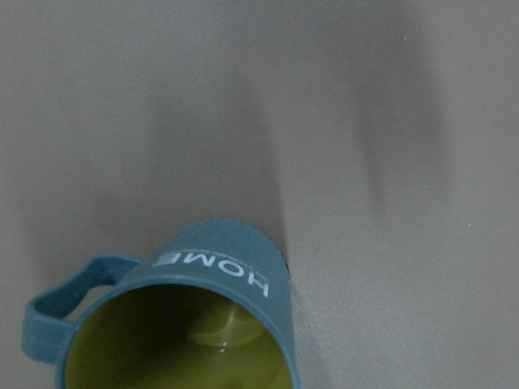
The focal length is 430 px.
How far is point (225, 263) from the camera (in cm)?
15.9
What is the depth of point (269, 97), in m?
0.23
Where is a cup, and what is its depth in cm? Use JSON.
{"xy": [195, 315], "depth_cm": 23.8}
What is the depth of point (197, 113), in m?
0.23
